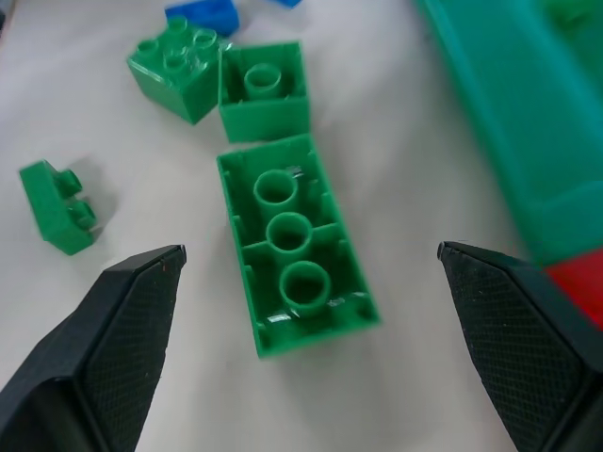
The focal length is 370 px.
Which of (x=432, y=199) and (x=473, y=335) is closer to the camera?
(x=473, y=335)

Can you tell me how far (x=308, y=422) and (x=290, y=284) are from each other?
3.8 cm

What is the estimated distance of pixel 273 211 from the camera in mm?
109

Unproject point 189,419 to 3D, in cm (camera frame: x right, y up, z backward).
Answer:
(-2.8, -5.2, -9.8)

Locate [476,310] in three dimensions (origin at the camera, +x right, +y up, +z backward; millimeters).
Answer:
(41, -20, -85)

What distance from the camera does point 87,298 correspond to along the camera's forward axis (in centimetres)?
6.8

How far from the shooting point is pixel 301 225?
10.5 cm

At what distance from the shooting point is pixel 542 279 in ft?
0.233

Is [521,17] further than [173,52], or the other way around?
[173,52]

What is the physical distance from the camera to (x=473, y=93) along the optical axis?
11.9cm

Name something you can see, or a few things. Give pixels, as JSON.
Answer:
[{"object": "long green brick", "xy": [293, 247]}]

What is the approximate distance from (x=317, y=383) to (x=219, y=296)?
0.038 meters

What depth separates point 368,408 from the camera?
0.102 metres

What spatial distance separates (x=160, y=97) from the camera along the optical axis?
153 mm

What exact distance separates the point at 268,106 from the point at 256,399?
0.312ft

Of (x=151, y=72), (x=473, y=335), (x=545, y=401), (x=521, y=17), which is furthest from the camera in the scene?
(x=151, y=72)

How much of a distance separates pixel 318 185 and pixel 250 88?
0.050 m

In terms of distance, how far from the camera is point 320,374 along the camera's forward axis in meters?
0.106
